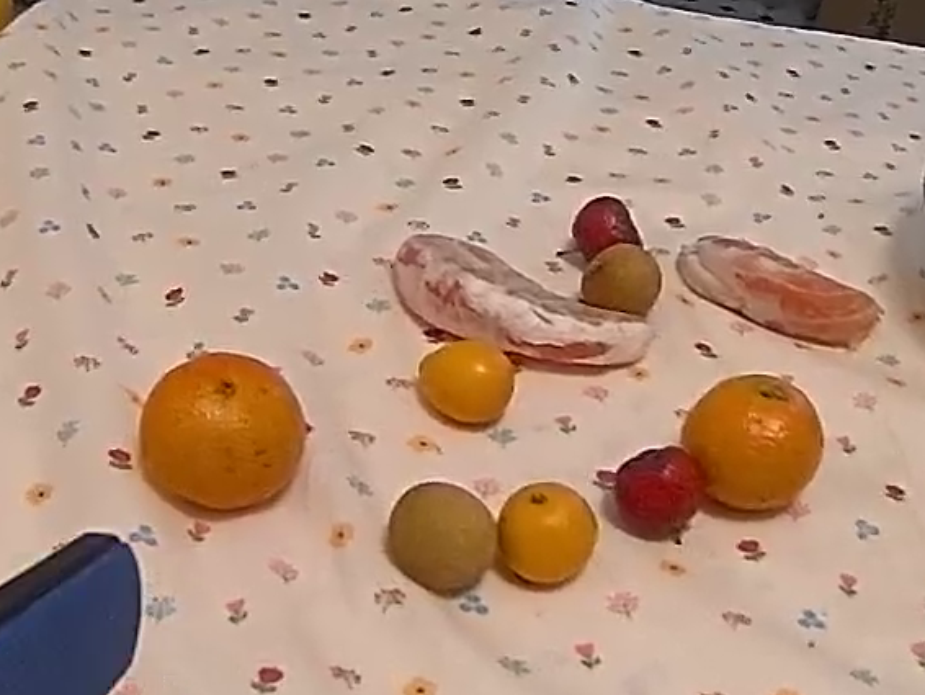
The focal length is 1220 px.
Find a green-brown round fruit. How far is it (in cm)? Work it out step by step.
Position in the image: (435, 532)
Edges: (394, 505), (488, 568)
Size in the image = sqrt((488 - 394)**2 + (568 - 505)**2) = 113 px
Physical size ~ 2.8 cm
Distance from the camera = focal length * physical size / size in the image = 1220 * 2.8 / 113 = 30.2 cm
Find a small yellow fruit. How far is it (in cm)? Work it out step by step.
Position in the image: (543, 532)
Edges: (549, 483), (549, 587)
Size in the image = 587 - 483 = 104 px
Physical size ~ 2.7 cm
Distance from the camera = focal length * physical size / size in the image = 1220 * 2.7 / 104 = 31.7 cm
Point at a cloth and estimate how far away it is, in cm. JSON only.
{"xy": [180, 162], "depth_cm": 46.5}
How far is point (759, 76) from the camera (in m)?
0.623
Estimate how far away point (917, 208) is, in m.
0.514
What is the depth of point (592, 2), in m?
0.660
